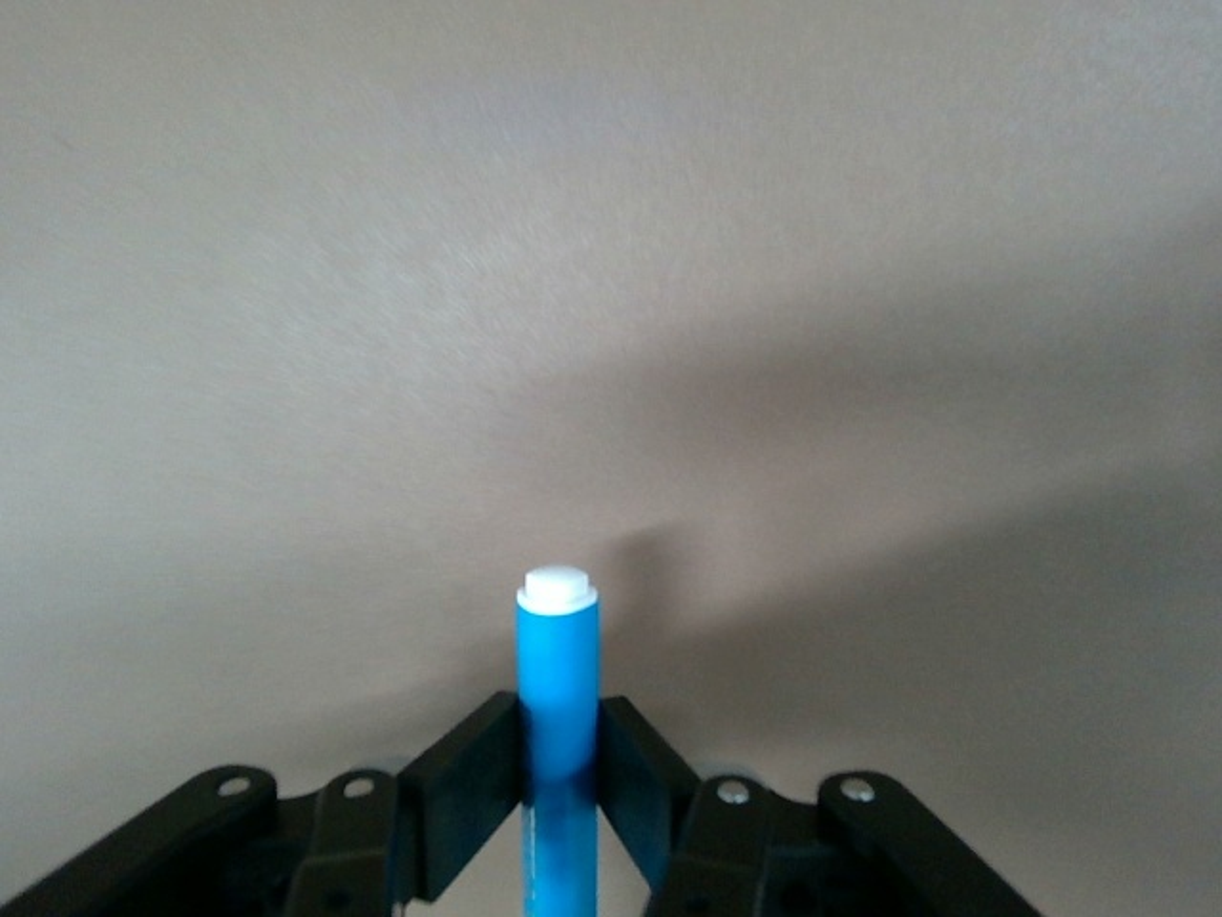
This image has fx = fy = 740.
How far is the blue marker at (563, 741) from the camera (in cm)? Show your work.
Actual span ≈ 1.4 cm
Edges: (526, 741), (594, 741)
Apparent span = 594 − 526 = 68 px
Depth = focal length × actual span ÷ apparent span = 740 × 1.4 ÷ 68 = 15.2 cm
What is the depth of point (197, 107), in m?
0.173
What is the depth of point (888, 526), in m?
0.172
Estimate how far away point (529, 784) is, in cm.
14.7
